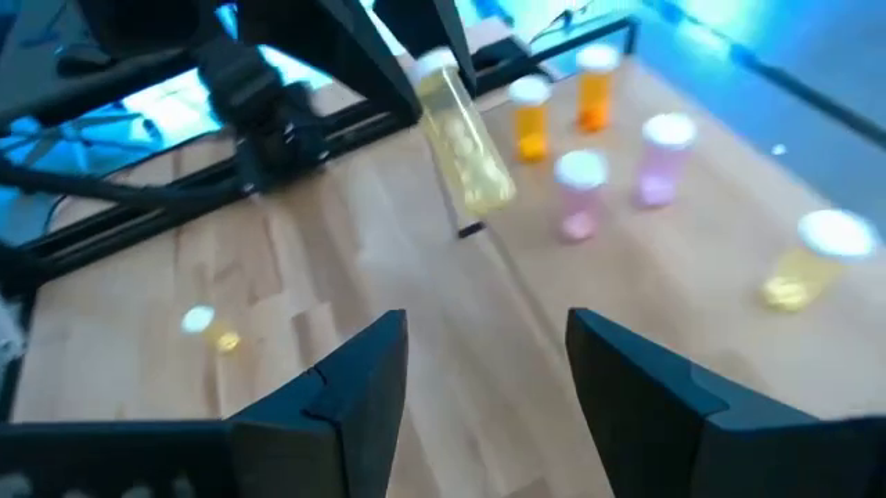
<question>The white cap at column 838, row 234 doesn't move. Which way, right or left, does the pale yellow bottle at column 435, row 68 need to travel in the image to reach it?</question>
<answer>right</answer>
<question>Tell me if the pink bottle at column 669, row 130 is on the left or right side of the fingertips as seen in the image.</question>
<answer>right</answer>
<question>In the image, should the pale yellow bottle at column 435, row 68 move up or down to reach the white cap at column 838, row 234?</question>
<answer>down</answer>
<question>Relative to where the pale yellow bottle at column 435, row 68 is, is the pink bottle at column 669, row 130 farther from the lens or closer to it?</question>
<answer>farther</answer>
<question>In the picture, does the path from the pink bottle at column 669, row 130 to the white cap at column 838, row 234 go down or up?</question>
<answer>down</answer>
